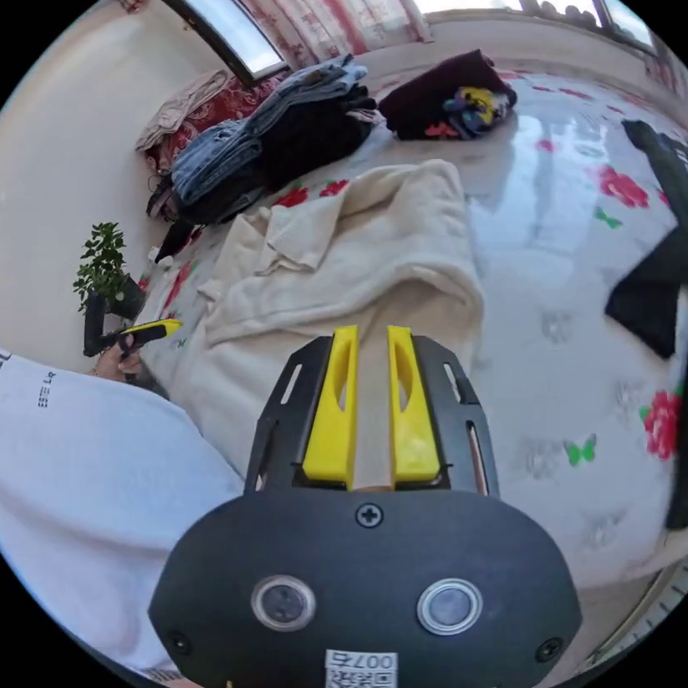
**Question:** Range to the spot at x=287, y=327 in inches?
**Answer:** Approx. 12.8 inches

**Question:** Estimate how far the spot at x=417, y=247 lies from the spot at x=359, y=160 in the physical scene. (Unit: inches)
**Answer:** Approx. 16.7 inches

**Question:** Where along the depth axis is the spot at x=219, y=265, counting from the camera in inches?
**Answer:** Approx. 18.7 inches

**Question:** Judge whether the spot at x=359, y=160 lies more than 40 inches away from the camera. (yes/no)
**Answer:** No

**Question:** Need depth of the spot at x=226, y=252 from the camera. (Unit: inches)
**Answer:** Approx. 18.6 inches

